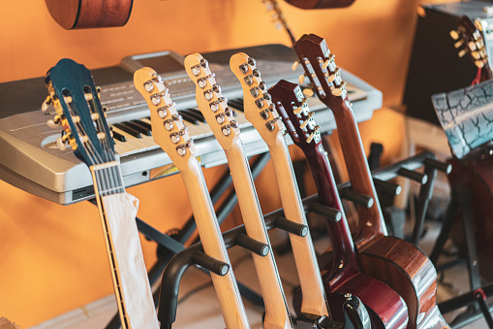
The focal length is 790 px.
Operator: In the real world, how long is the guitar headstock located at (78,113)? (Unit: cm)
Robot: I'd put the guitar headstock located at (78,113) at 20.1 centimetres.
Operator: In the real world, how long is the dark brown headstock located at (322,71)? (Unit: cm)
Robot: I'd put the dark brown headstock located at (322,71) at 18.2 centimetres.
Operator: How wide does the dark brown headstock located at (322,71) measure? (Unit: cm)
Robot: roughly 6.6 centimetres
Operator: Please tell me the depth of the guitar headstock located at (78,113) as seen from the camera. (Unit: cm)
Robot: It's 145.7 centimetres away.
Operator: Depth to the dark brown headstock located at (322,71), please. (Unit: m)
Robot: It's roughly 1.758 metres from the lens.
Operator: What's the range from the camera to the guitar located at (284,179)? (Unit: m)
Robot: About 1.676 metres from the camera.
